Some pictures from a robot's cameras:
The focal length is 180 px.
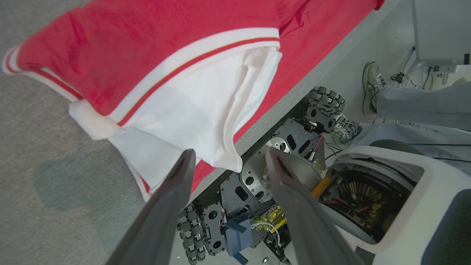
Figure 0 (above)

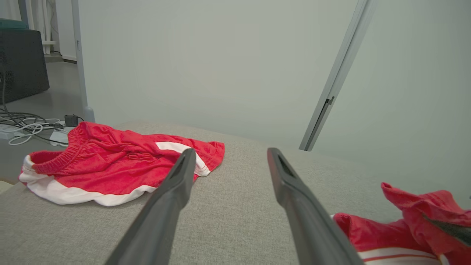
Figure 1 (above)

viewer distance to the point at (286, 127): 789 millimeters
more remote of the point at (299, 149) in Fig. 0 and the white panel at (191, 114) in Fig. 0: the point at (299, 149) in Fig. 0
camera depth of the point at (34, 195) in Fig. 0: 119 millimeters
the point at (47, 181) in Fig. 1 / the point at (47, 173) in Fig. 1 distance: 16 millimeters
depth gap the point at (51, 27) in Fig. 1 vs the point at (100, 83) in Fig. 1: 1669 millimeters
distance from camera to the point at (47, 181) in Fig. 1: 232 millimeters
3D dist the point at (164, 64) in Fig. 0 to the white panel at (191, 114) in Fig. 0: 45 millimeters
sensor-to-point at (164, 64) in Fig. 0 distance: 139 millimeters
